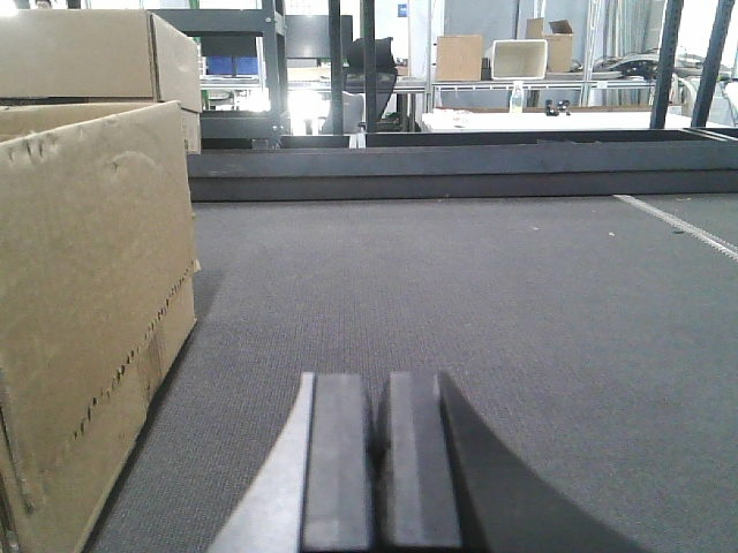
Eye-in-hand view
Q: Which is more close to camera, the surface at (353, 455) or the surface at (46, 301)? Format: JSON
A: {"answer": "surface at (353, 455)"}
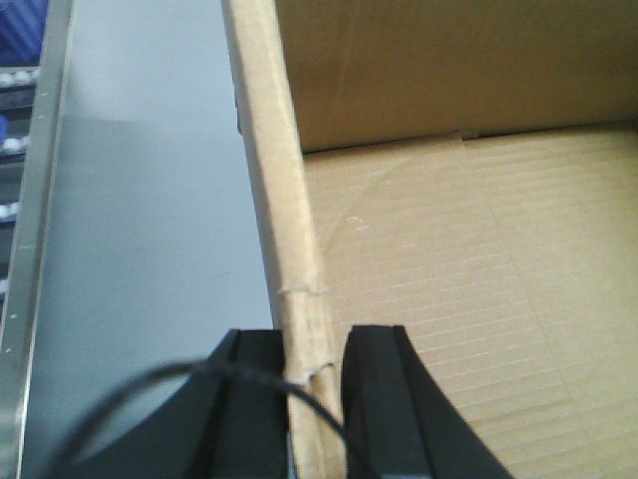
Q: Which is more close to camera, the surface at (255, 354) or the surface at (457, 217)? Format: JSON
A: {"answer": "surface at (255, 354)"}
